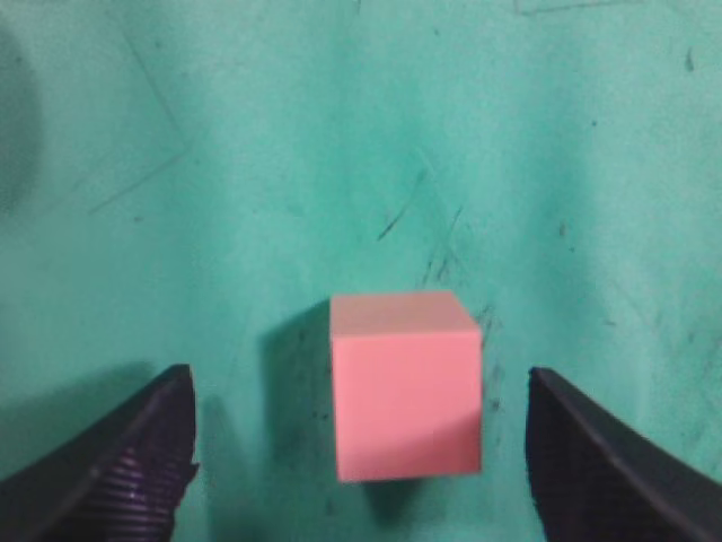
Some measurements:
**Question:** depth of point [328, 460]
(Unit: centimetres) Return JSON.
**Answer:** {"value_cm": 14.6}

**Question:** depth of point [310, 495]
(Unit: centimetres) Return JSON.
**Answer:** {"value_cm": 14.7}

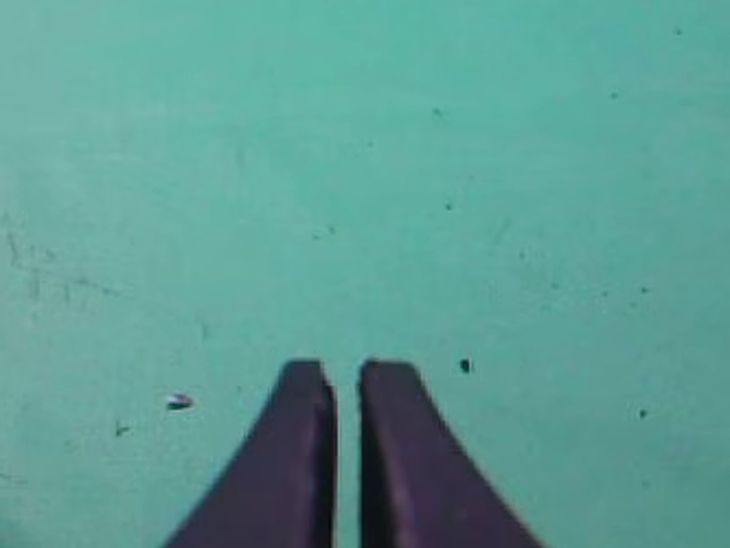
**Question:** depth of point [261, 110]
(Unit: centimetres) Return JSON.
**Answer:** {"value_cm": 39.2}

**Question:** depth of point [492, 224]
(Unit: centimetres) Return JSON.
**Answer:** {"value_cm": 33.9}

